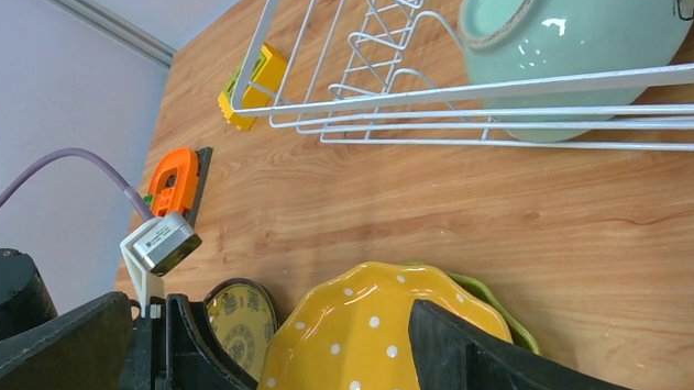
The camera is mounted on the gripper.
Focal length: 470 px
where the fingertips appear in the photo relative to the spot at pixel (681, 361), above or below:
above
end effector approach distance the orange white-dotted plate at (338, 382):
6 centimeters
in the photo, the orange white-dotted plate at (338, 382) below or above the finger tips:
below
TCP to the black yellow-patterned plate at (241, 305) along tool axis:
18 centimeters
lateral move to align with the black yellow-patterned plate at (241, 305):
left by 4 centimeters
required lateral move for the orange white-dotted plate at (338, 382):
right
